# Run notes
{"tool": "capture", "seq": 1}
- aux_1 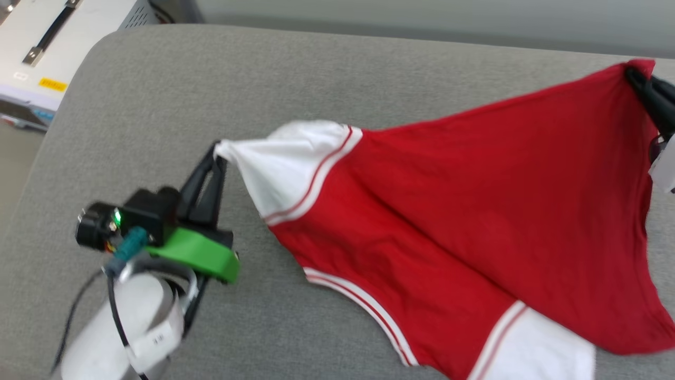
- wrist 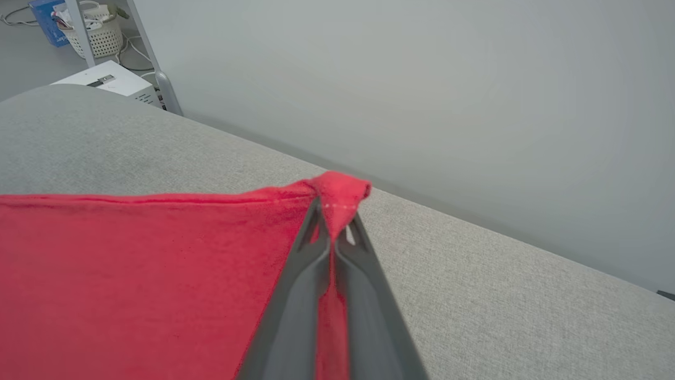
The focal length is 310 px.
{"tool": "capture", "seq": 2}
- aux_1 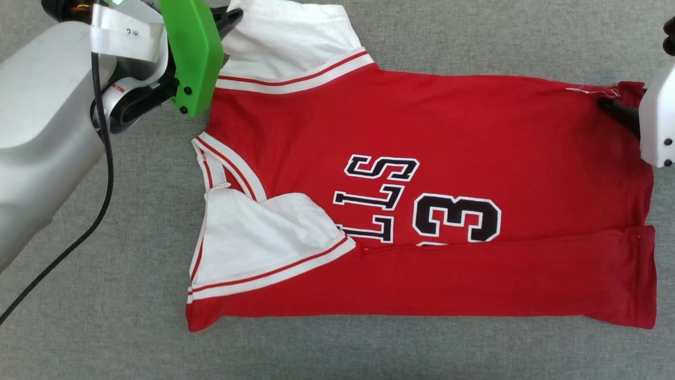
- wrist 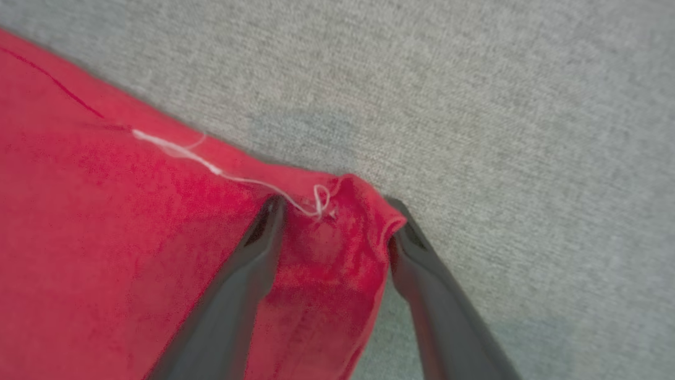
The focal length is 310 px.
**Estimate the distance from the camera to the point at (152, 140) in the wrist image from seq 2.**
~8.8 cm.

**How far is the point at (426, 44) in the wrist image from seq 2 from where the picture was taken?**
~9.3 cm.

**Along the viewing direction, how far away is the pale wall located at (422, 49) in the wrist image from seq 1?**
~39.9 cm.

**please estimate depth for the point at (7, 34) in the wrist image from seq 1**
~151.6 cm.

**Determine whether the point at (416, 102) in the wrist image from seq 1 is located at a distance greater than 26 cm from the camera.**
Yes.

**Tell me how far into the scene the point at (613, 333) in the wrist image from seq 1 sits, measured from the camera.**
~27.9 cm.

